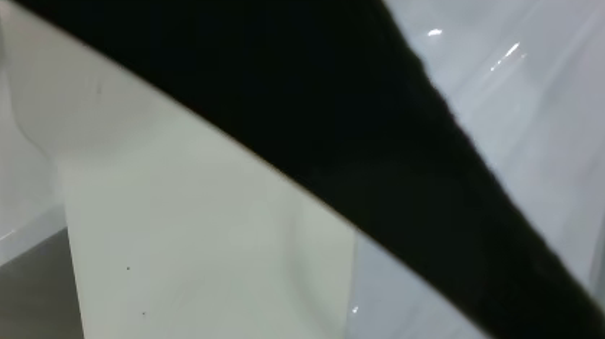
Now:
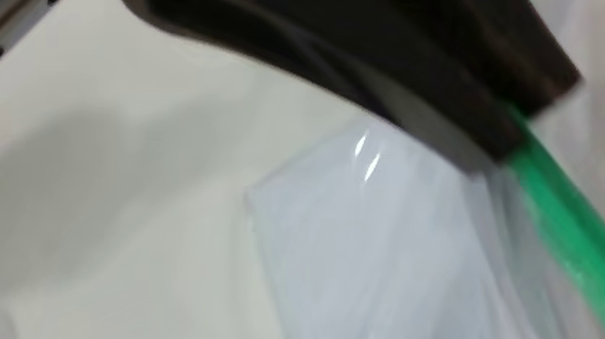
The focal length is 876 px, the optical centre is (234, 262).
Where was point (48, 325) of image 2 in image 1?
[103, 176]
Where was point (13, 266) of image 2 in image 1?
[64, 104]
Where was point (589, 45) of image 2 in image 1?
out of view
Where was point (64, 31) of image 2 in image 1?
out of view
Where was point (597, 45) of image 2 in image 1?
out of view
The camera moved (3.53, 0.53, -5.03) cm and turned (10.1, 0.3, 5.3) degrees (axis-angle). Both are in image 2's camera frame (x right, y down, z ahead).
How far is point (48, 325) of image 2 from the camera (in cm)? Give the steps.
In image 1: (103, 176)
Lens distortion: small
Without the rotation = (103, 176) rotated by (-10.1, -0.3, -5.3) degrees = (98, 343)
Disparity in x = 98 - 48 = 50 px
Pixels from centre = 98 - 234 = -136 px
Depth = (focal length · move right - pixels from centre · move ahead) / disparity = (876 · 3.53 - (-136) · (-5.03)) / 50 = (3092.28 - 684.08) / 50 = 2408.2 / 50 = 48.2 cm
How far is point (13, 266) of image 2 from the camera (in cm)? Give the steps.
In image 1: (64, 104)
Lens distortion: small
Without the rotation = (64, 104) rotated by (-10.1, -0.3, -5.3) degrees = (55, 276)
Disparity in x = 55 - 13 = 42 px
Pixels from centre = 55 - 234 = -179 px
Depth = (focal length · move right - pixels from centre · move ahead) / disparity = (876 · 3.53 - (-179) · (-5.03)) / 42 = (3092.28 - 900.37) / 42 = 2191.91 / 42 = 52.2 cm
